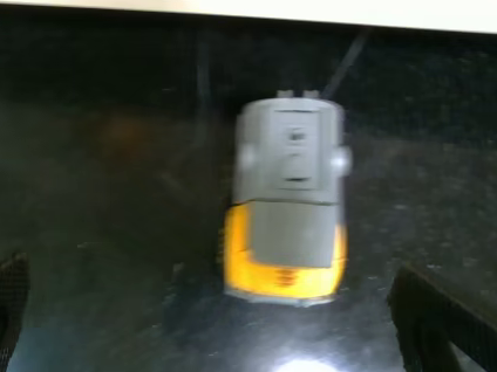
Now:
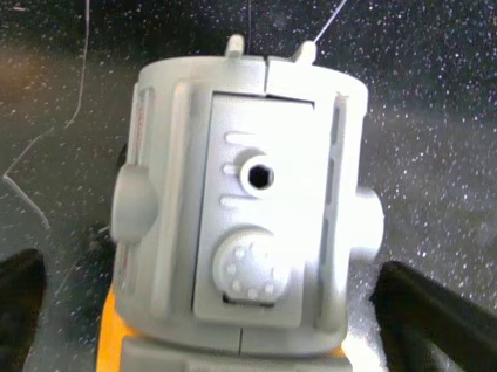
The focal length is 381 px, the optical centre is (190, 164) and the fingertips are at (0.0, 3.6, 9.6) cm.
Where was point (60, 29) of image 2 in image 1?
[187, 99]
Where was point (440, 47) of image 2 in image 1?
[396, 95]
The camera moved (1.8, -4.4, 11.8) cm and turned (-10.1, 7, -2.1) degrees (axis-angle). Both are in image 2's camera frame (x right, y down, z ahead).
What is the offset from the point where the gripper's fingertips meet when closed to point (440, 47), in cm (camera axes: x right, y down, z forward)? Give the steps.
Same point in image 1: (396, 95)
Lens distortion: small
With the camera's turn undone = (396, 95) rotated by (10.1, -7, 2.1) degrees = (351, 36)
Parallax in x = 351 − 440 = -89 px
Pixels from centre = 351 − 190 = 161 px
Depth = (focal length × move right − pixels from centre × move ahead) / parallax = (381 × 1.8 − 161 × 11.8) / (-89) = (685.8 − 1899.8) / (-89) = -1214 / (-89) = 13.6 cm
Right of the camera = (x − centre x) × depth / focal length = (440 − 190) × 13.6 / 381 = 8.9 cm
Down from the camera = (y − centre y) × depth / focal length = (47 − 164) × 13.6 / 381 = -4.2 cm
From the fingertips = (right, down, depth) − fingertips = (8.9, -4.2, 13.6) − (0.0, 3.6, 9.6) = (8.9, -7.8, 4.0) cm
Between the fingers? no
